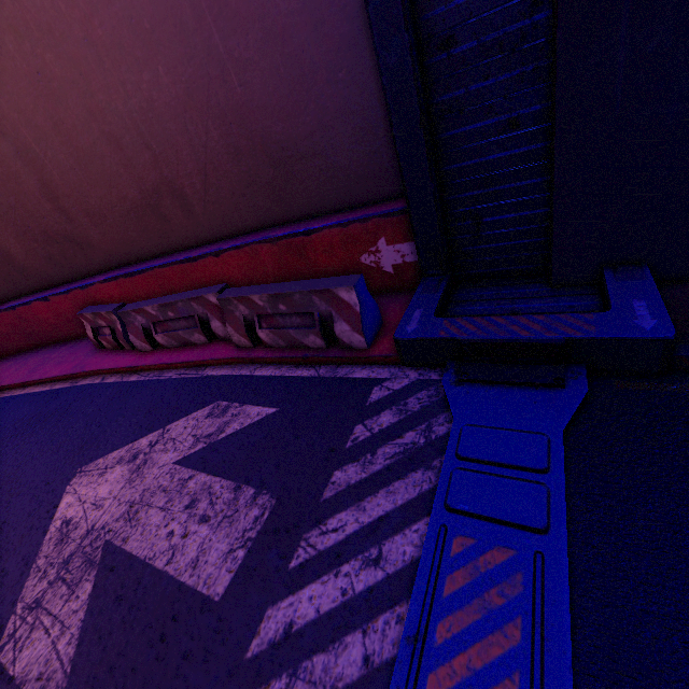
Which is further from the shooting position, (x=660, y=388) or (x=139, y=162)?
(x=139, y=162)

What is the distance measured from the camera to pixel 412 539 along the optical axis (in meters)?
2.64

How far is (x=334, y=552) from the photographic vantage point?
2.75 m

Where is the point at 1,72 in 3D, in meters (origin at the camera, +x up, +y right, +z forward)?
(4.70, -5.93, 5.96)

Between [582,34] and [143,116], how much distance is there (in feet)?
20.4

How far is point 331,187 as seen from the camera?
18.1 ft

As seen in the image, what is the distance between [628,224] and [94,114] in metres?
8.15

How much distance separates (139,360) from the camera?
6668mm

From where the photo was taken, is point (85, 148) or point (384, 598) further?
point (85, 148)

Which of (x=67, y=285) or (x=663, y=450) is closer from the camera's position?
(x=663, y=450)

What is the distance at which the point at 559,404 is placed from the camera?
3053 millimetres

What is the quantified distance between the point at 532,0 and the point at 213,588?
581 cm

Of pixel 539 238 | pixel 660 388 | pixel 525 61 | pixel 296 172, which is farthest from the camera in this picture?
pixel 296 172

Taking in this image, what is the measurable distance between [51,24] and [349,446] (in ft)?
25.2

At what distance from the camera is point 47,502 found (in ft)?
14.3

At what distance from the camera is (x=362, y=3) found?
401 centimetres

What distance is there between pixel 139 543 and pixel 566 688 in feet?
11.7

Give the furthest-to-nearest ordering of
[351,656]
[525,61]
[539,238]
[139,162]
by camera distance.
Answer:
[139,162], [539,238], [525,61], [351,656]

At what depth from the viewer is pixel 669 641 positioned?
1.83m

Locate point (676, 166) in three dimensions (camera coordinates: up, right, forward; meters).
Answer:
(1.63, 3.03, 3.15)

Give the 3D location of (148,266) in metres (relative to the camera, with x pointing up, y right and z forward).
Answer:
(1.62, -4.09, 7.17)

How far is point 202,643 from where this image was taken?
2525mm

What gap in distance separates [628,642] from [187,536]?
337 cm
